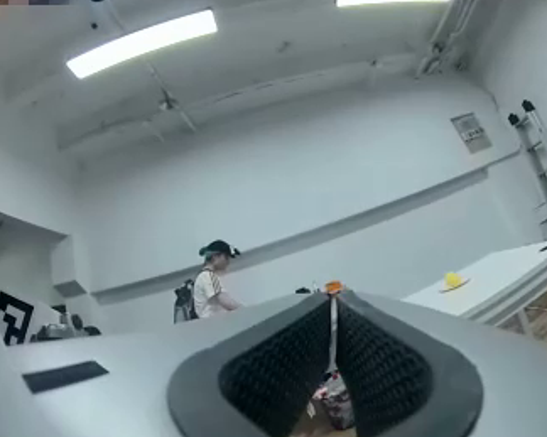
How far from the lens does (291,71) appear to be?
2.532 meters

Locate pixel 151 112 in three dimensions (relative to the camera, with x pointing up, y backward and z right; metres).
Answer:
(1.117, -2.662, -1.409)

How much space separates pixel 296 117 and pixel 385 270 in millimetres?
2037

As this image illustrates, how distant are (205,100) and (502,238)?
12.548 feet

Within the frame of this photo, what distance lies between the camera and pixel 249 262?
2.760 meters

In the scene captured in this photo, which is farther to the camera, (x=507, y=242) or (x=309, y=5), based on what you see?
(x=507, y=242)

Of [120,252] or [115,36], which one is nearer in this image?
[115,36]

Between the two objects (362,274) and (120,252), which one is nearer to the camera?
(362,274)

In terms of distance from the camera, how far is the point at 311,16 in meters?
2.064

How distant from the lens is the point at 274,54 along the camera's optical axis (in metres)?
2.487

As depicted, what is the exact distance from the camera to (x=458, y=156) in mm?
2498

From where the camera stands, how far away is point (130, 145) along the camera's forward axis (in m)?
3.145

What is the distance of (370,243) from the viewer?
8.512 ft

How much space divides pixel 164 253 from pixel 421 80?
3913 mm

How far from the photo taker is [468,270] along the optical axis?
1123mm

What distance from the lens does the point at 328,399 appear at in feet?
5.020

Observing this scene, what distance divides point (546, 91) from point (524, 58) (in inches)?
20.62

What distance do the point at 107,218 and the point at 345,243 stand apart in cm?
278.1

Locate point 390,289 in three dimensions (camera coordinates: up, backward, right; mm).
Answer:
(-773, -2467, 1173)

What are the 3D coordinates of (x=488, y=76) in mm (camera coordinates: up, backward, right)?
(1938, -2408, 2998)

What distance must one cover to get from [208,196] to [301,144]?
46.87 inches
